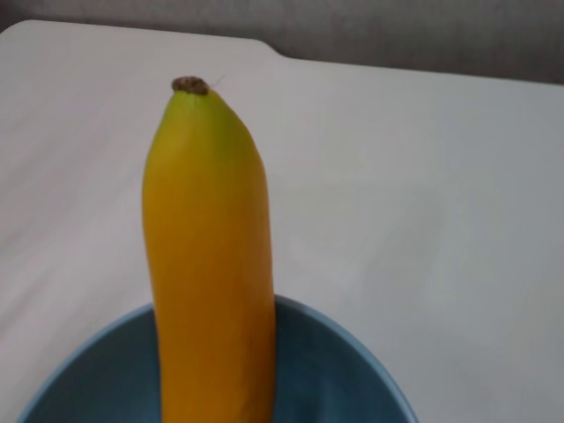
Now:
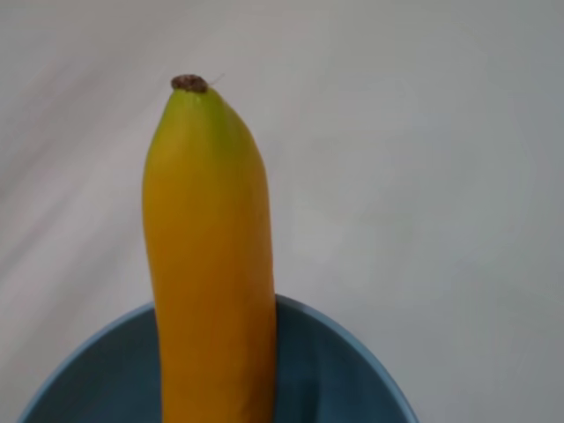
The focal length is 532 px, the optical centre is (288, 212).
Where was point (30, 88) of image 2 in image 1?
[19, 169]
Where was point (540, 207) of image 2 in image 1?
[489, 312]
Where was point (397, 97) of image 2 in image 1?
[363, 196]
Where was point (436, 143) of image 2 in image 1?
[397, 243]
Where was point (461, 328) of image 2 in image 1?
out of view
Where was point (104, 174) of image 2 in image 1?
[85, 259]
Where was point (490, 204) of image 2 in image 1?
[444, 306]
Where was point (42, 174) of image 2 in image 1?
[26, 257]
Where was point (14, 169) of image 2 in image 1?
out of view
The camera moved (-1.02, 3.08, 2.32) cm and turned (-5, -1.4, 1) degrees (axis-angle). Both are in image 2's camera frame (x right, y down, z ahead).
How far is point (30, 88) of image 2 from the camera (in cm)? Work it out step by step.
In image 1: (19, 169)
Lens distortion: small
With the camera's turn undone = (19, 169) rotated by (5, 1.4, -1) degrees = (31, 127)
Parallax in y = 127 - 88 = 39 px
Pixels from centre = 127 - 212 = -85 px
Depth = (focal length * move down - pixels from centre * move ahead) / parallax = (532 * 3.08 - (-85) * 2.32) / 39 = (1638.56 - (-197.2)) / 39 = 1835.76 / 39 = 47.1 cm
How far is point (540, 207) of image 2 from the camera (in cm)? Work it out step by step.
In image 1: (489, 312)
Lens distortion: small
With the camera's turn undone = (489, 312) rotated by (5, 1.4, -1) degrees = (503, 262)
Parallax in y = 262 - 207 = 55 px
Pixels from centre = 262 - 212 = 50 px
Depth = (focal length * move down - pixels from centre * move ahead) / parallax = (532 * 3.08 - 50 * 2.32) / 55 = (1638.56 - 116) / 55 = 1522.56 / 55 = 27.7 cm
